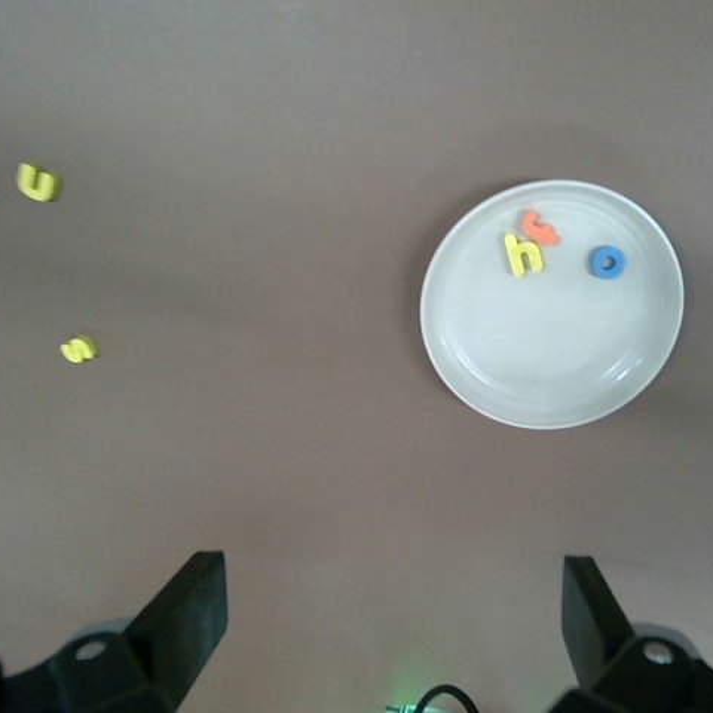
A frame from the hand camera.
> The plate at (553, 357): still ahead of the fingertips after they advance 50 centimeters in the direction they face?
No
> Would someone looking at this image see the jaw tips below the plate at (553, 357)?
Yes
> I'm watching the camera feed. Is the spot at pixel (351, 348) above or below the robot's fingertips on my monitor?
Above
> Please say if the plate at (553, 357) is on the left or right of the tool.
Right
